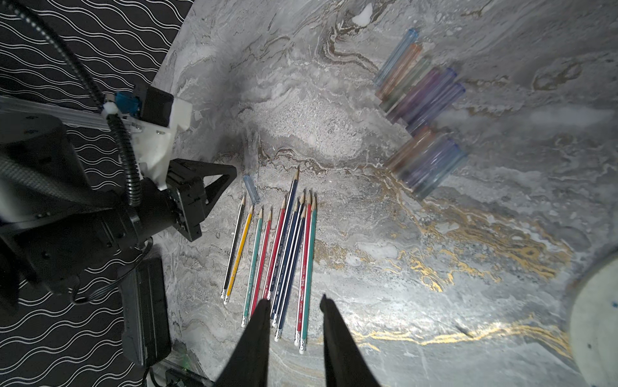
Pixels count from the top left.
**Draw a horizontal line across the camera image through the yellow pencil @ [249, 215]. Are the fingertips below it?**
Yes

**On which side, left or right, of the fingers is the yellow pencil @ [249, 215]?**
Left

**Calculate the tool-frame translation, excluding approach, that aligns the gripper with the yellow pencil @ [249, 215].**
Left: 7.9 centimetres; down: 9.6 centimetres

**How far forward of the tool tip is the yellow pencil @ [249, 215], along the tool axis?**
22.0 centimetres

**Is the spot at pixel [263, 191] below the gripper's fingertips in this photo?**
No

